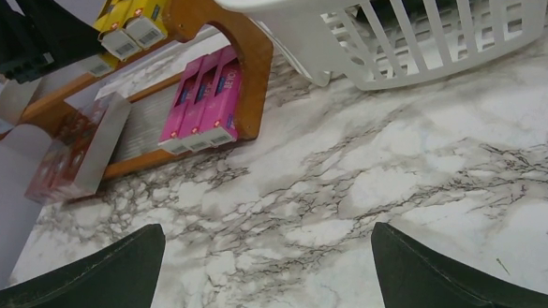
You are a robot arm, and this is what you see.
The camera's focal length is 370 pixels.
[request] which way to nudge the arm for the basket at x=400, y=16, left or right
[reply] Confirmed: right.
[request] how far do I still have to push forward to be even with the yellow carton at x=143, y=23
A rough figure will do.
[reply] About 28 cm, forward only.
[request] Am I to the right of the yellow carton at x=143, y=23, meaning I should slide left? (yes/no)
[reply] yes
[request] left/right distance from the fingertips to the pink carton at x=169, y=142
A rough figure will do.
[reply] From here, 14 cm to the left.
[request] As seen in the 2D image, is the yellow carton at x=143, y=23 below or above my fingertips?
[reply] In the 2D image, the yellow carton at x=143, y=23 is above the fingertips.
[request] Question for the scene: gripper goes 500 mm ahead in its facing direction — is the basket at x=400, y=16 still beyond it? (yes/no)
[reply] no
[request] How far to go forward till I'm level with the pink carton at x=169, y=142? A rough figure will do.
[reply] 28 cm along the approach axis.
